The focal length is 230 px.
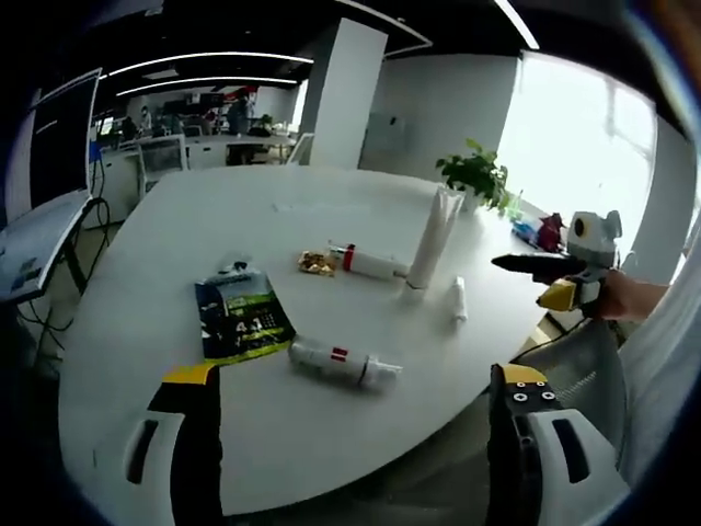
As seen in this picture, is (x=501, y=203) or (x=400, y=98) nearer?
(x=501, y=203)

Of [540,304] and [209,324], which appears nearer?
[540,304]

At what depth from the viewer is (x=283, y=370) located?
0.738ft

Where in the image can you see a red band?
[340,351]

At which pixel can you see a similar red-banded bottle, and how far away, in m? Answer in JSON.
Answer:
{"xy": [370, 263], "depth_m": 0.395}

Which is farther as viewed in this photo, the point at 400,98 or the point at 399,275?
the point at 400,98

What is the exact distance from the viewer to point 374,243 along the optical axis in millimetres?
516

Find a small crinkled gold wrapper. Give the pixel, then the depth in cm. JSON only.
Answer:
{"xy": [317, 263], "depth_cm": 40.1}

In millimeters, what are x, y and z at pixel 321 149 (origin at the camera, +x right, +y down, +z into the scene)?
(-437, -1459, 2713)

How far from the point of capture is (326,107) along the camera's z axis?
238.5 cm

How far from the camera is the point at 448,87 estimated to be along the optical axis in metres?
2.209

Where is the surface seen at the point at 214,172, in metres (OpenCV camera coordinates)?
(-0.608, -0.390, 0.811)

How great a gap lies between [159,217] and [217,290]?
37.4cm

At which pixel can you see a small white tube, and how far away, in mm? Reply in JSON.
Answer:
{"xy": [459, 298], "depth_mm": 353}

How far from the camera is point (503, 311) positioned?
15.52 inches

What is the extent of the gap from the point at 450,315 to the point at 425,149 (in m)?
3.014

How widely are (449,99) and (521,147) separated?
1.150m

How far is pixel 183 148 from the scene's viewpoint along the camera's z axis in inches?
48.64

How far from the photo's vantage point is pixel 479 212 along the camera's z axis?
3.716 ft

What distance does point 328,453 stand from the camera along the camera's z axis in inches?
6.24

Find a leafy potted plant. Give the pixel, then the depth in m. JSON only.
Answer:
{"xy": [479, 175], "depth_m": 0.900}

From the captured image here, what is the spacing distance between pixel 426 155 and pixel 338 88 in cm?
145.4
